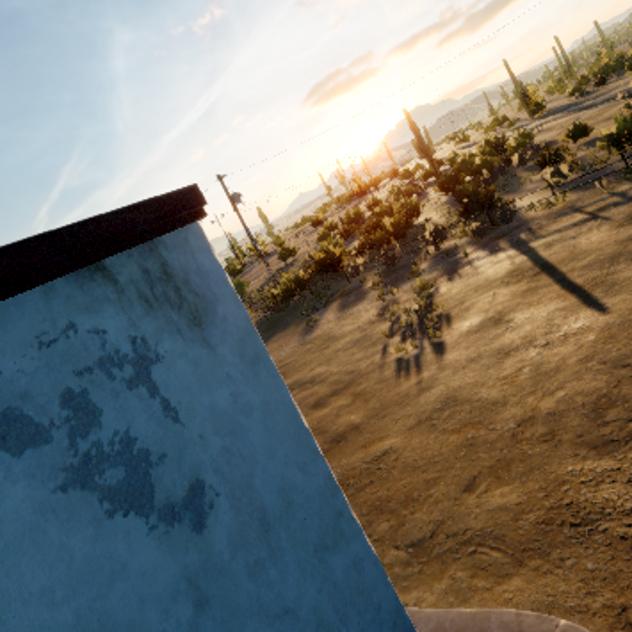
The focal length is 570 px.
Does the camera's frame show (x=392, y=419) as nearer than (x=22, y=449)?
No

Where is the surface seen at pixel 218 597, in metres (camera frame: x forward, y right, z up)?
(3.49, -0.59, -1.63)

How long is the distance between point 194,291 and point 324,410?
34.7 feet

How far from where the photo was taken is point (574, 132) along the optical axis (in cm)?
3534

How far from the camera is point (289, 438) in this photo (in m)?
4.36

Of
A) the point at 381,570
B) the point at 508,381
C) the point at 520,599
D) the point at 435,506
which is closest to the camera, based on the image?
the point at 381,570

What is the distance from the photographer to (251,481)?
395 centimetres

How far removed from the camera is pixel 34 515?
9.14 feet

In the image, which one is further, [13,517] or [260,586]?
[260,586]

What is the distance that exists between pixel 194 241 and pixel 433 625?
16.1 ft

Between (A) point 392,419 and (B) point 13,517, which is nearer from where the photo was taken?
(B) point 13,517

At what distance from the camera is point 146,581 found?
10.4 feet

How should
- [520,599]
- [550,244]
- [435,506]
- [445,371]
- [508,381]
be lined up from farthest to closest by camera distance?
[550,244] → [445,371] → [508,381] → [435,506] → [520,599]

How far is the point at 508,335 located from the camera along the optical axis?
13.0 metres

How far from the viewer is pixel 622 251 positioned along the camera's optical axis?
14521 millimetres

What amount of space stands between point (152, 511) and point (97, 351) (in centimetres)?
96

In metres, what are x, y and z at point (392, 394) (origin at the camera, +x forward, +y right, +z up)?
(13.17, 1.68, -1.71)

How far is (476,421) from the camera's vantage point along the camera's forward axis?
10.1 metres

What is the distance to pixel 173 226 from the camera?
397cm

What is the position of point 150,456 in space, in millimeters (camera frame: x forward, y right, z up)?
(3383, -980, -814)

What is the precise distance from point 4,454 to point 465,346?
1201cm

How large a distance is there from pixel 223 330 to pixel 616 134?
27030 millimetres

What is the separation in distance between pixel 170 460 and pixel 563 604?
4506 mm
